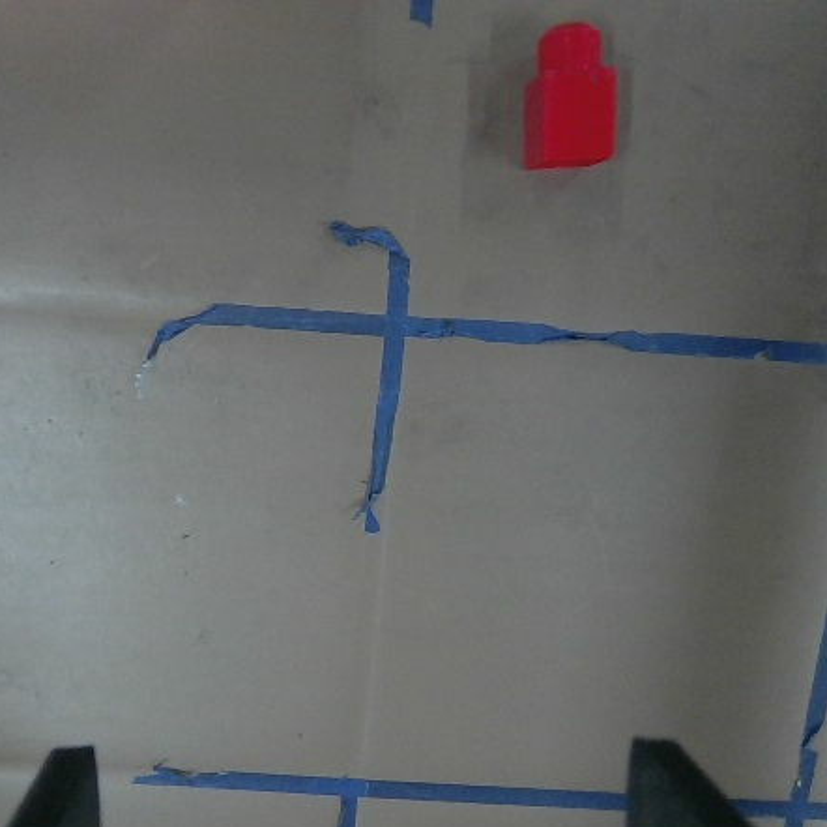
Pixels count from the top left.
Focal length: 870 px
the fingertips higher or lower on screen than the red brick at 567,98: lower
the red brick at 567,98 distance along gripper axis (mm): 231
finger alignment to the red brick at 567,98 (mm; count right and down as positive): [104, -183]
